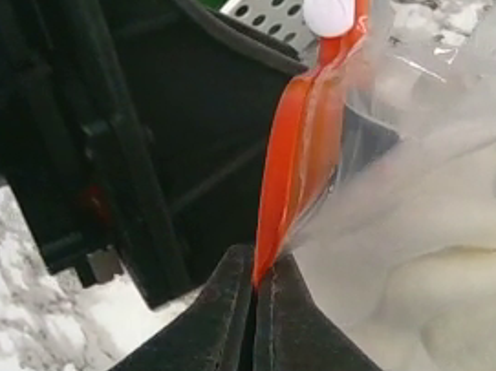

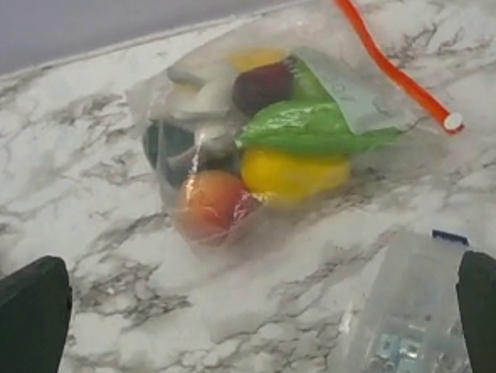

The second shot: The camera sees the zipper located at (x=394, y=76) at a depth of 22.7 in.
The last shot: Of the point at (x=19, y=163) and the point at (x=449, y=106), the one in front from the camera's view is the point at (x=449, y=106).
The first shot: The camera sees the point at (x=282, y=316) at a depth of 4.1 in.
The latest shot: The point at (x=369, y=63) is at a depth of 25.3 in.
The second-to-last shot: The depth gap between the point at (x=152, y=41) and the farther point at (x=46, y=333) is 14.2 in.
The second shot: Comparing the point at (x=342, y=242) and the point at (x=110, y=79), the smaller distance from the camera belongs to the point at (x=342, y=242).
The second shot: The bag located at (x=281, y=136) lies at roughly 21.1 in from the camera.
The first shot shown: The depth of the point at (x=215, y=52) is 6.3 in.
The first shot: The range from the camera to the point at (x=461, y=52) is 14.3 in.
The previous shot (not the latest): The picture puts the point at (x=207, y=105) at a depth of 6.5 in.
